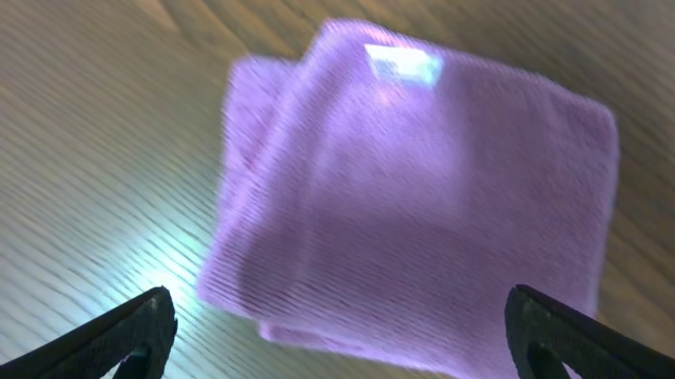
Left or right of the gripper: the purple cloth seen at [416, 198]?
right
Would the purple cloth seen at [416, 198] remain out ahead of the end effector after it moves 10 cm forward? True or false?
false
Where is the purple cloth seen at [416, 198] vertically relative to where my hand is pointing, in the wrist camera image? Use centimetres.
0.2 cm up
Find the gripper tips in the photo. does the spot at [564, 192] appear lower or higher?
higher
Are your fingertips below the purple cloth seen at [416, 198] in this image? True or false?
true
